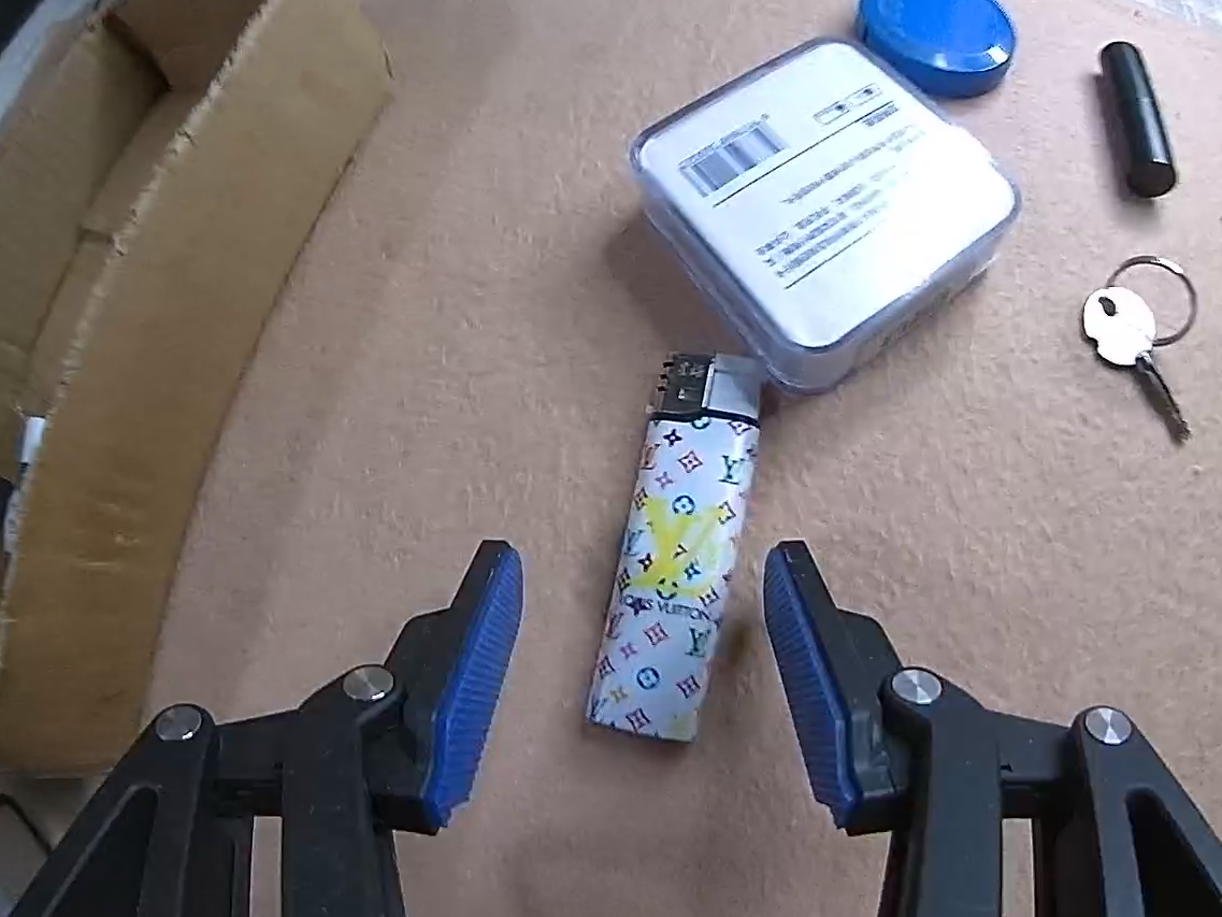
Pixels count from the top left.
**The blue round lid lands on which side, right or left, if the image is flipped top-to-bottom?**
right

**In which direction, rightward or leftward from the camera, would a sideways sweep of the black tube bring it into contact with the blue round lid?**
leftward

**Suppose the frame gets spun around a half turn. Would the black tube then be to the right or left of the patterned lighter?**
left

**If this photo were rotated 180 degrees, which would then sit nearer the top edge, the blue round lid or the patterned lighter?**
the patterned lighter

